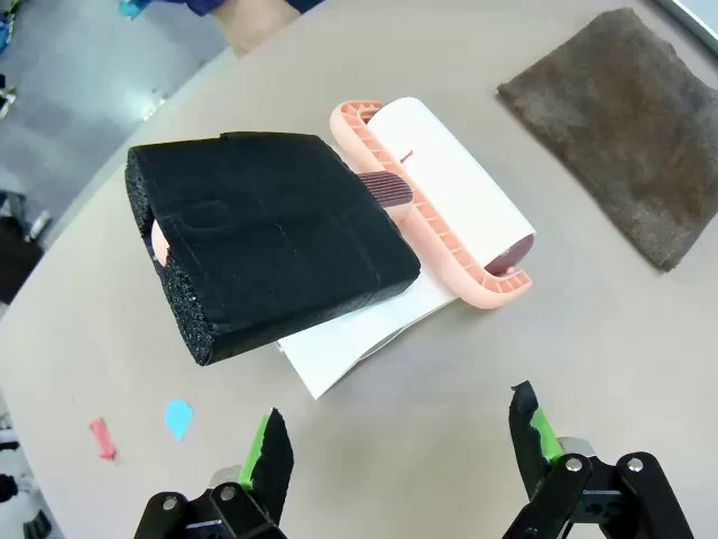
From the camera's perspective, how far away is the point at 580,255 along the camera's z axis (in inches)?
8.90

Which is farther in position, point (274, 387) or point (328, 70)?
point (328, 70)

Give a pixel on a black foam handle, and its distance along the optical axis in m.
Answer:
(275, 240), 0.120 m

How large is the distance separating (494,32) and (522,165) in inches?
4.67

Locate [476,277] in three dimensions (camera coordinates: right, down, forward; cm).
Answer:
(5.2, 0.1, 17.6)

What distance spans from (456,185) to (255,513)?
16.3cm

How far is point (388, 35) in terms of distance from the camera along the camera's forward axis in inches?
10.97

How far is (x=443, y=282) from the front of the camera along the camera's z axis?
0.18 metres

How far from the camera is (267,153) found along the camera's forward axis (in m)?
0.14

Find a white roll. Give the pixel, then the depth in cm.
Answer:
(449, 185), 19.1 cm

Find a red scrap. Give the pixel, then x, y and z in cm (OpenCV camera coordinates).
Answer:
(104, 439), at (-20.6, 13.3, 26.6)

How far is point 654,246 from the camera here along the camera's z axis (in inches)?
8.15

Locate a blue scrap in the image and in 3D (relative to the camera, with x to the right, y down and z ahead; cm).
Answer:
(177, 419), at (-12.9, 10.2, 25.6)

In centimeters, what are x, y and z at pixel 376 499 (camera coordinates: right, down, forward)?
(1.0, 13.7, 22.4)

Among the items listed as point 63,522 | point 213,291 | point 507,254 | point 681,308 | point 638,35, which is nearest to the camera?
point 213,291

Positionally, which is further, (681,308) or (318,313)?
(681,308)

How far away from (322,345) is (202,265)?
0.11 metres

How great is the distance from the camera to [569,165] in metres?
0.23

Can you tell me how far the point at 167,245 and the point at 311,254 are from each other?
4.3 centimetres

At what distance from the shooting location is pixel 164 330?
269 millimetres

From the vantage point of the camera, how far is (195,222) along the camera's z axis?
0.359 ft
